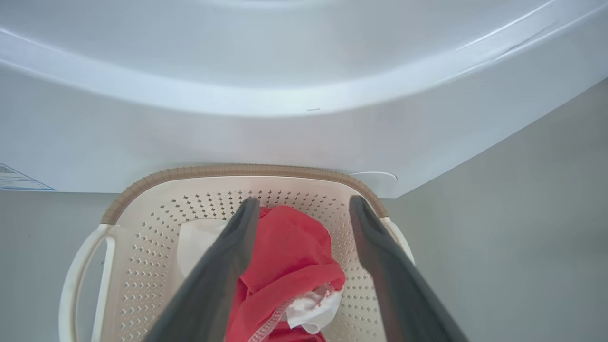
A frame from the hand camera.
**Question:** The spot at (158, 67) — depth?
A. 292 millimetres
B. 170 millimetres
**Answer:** B

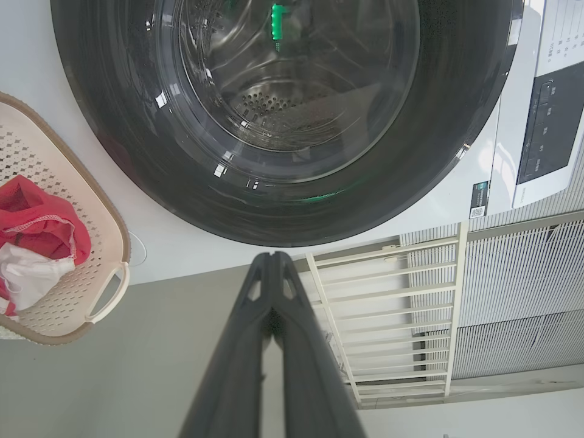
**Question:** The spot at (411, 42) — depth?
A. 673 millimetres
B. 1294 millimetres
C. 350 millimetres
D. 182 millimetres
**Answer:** C

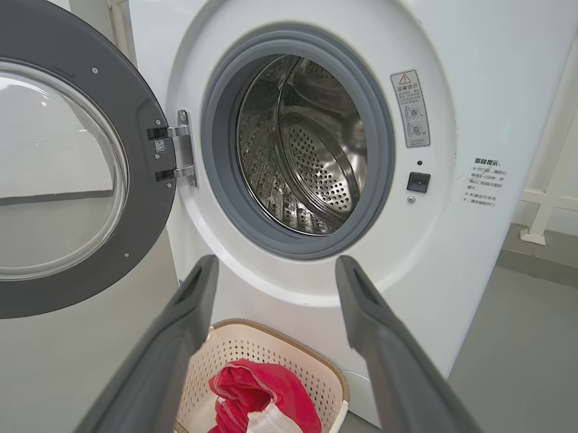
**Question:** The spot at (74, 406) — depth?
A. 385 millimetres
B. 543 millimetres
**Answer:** B

